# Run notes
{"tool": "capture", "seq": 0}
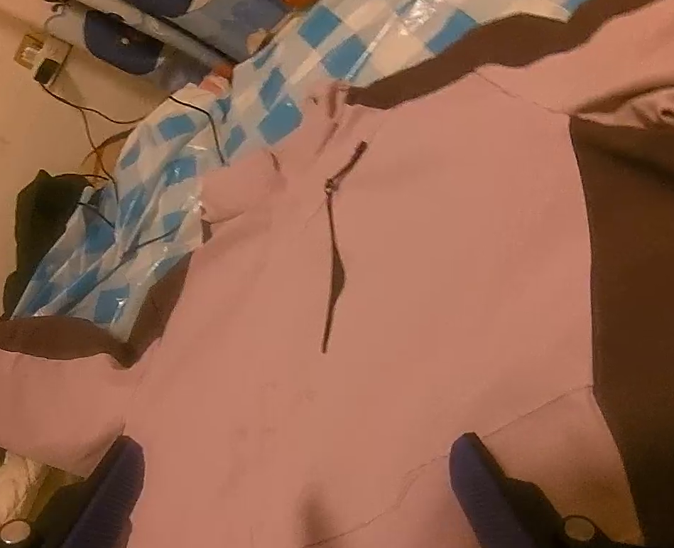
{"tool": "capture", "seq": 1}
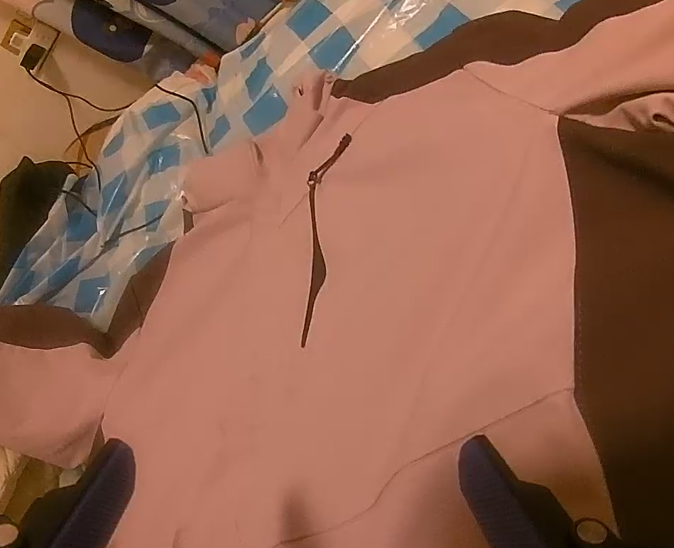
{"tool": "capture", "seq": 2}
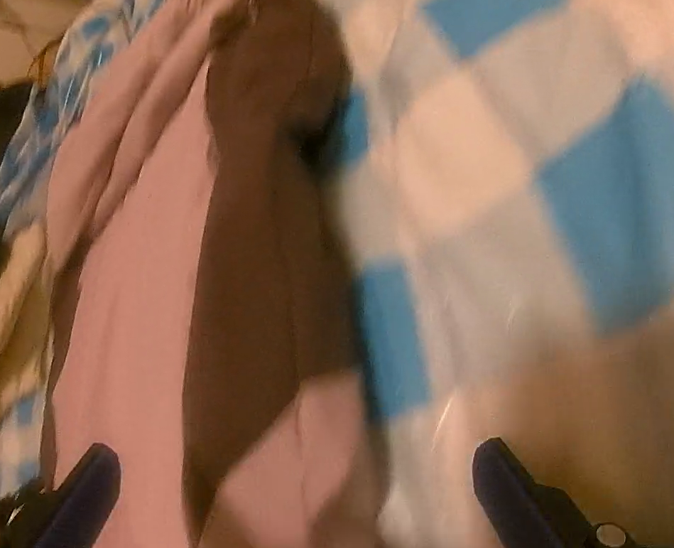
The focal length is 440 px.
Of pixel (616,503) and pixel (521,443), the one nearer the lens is pixel (616,503).
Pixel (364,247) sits 0.175 metres from the camera.
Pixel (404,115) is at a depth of 0.174 metres.
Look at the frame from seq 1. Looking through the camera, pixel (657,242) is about 0.120 metres away.
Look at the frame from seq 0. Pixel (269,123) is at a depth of 0.545 metres.
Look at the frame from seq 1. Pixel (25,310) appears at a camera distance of 0.473 metres.
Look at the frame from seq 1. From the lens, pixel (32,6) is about 0.670 metres away.
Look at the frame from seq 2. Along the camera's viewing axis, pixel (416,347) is 0.148 metres out.
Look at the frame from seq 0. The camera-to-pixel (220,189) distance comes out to 0.462 metres.
